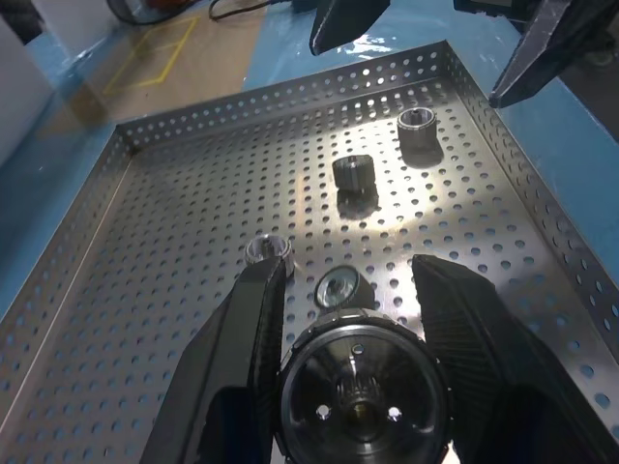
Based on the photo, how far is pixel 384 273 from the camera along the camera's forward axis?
272 mm

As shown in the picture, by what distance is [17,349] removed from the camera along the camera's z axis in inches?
11.55

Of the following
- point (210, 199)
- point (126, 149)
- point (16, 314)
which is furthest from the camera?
point (126, 149)

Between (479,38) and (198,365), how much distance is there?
49.0 cm

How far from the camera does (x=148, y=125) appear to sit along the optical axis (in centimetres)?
48.6

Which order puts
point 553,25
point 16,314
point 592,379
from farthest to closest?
1. point 16,314
2. point 592,379
3. point 553,25

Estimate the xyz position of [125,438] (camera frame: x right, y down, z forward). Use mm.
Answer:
(-118, 133, 243)

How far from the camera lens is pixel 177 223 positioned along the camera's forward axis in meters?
0.381

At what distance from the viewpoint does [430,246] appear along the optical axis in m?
0.273

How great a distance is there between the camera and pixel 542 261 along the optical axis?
242mm

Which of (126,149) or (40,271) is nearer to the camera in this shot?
(40,271)

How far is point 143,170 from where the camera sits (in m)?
0.473

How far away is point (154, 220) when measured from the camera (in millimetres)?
397

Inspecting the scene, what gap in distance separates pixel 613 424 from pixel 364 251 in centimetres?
16.9

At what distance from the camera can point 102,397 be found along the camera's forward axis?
0.880ft

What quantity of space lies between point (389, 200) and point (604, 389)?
0.613 feet

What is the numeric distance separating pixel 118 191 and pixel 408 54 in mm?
365

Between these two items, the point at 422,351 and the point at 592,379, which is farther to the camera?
the point at 592,379

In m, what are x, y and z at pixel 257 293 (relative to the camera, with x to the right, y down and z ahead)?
(-0.010, 0.012, 0.079)

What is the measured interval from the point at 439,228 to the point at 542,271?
72mm

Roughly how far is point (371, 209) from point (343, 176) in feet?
0.136

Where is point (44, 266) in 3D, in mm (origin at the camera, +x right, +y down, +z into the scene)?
(-234, 29, 332)

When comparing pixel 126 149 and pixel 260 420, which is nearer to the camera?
pixel 260 420
